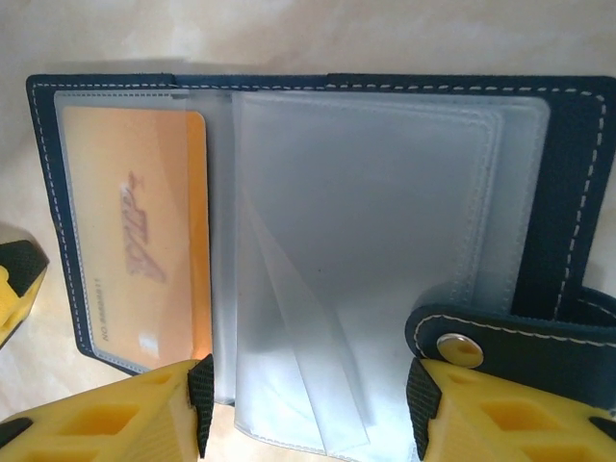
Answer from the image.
What distance is the orange card at (136, 242) from the camera at?
A) 11.7cm
B) 2.3cm
C) 4.0cm
D) 6.8cm

A) 11.7cm

Given 5cm, is the table at (290, 29) nearer the camera than that?
A) No
B) Yes

A) No

Which one's nearer, the point at (34, 105) or the point at (488, 118)?
A) the point at (488, 118)
B) the point at (34, 105)

A) the point at (488, 118)

What's the camera's distance to the wallet at (568, 192)?
A) 15.7cm
B) 74.5cm
C) 7.2cm
D) 34.2cm

C) 7.2cm

Say the depth of the point at (72, 117).
A) 11.6cm
B) 19.6cm
C) 6.9cm

A) 11.6cm

In this image, is the point at (131, 272) over 20cm away from the camera?
A) No
B) Yes

A) No

What depth does the camera see the point at (436, 424) at?
A) 7.5cm
B) 16.5cm
C) 3.4cm

A) 7.5cm

Depth estimate for the point at (488, 58), please.
A) 7.7cm
B) 12.1cm

A) 7.7cm

